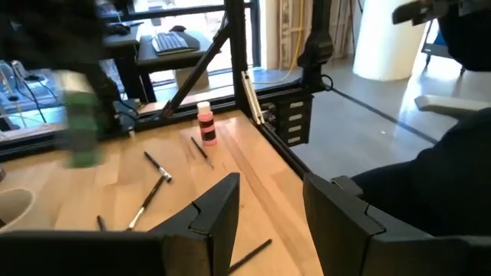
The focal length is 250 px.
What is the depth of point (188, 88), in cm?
64.4
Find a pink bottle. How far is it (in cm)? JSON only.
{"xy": [205, 113], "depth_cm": 54.2}
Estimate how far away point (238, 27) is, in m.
0.61
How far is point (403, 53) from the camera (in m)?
3.08
